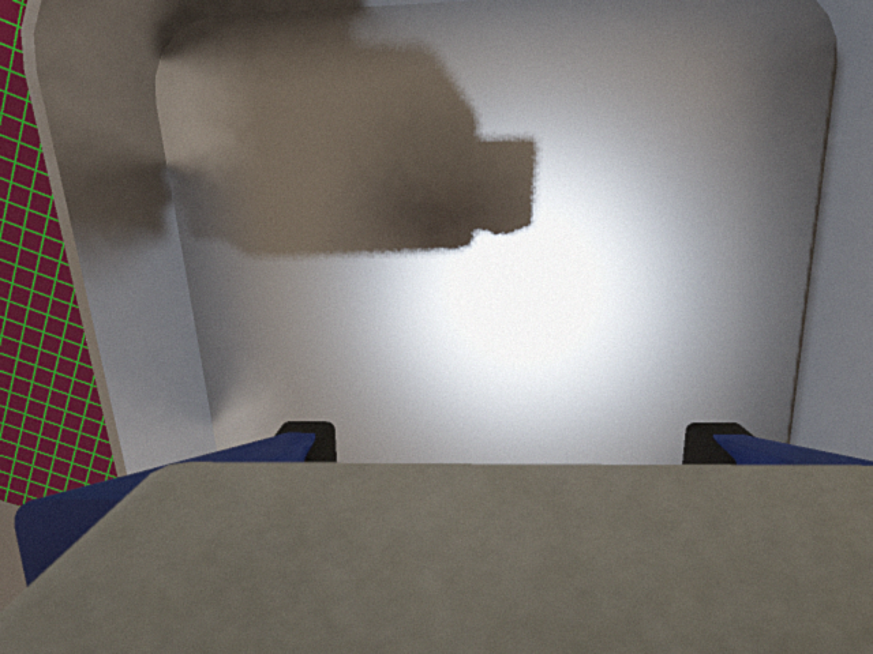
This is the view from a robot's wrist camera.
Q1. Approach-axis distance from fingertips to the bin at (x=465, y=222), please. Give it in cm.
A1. 13.4 cm

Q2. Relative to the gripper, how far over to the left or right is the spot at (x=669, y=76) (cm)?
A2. Right by 7.2 cm

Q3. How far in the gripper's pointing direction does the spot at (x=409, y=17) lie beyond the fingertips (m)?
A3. 0.131 m

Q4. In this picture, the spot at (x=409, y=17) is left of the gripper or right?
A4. Left

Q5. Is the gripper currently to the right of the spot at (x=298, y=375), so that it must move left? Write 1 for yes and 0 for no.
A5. 1

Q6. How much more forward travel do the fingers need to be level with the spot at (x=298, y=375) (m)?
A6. 0.134 m

